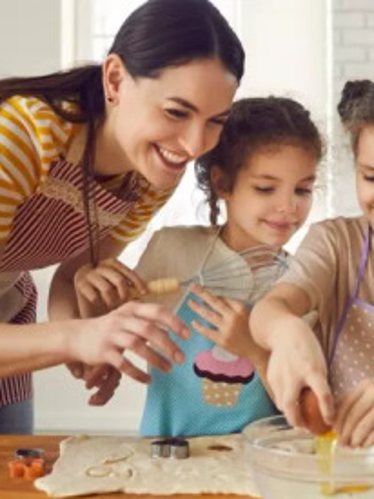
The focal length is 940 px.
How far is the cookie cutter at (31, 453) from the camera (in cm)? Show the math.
Edges: (14, 453), (44, 454)
True size across the line of sight ≈ 4.2 cm
Apparent size = √((44 − 14)² + (454 − 453)²) = 30 px
Distance from the camera = focal length × true size ÷ apparent size = 940 × 4.2 ÷ 30 = 131.6 cm
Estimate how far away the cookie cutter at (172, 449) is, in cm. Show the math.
Edges: (150, 448), (189, 448)
True size across the line of sight ≈ 5.5 cm
Apparent size = 189 − 150 = 39 px
Distance from the camera = focal length × true size ÷ apparent size = 940 × 5.5 ÷ 39 = 132.6 cm
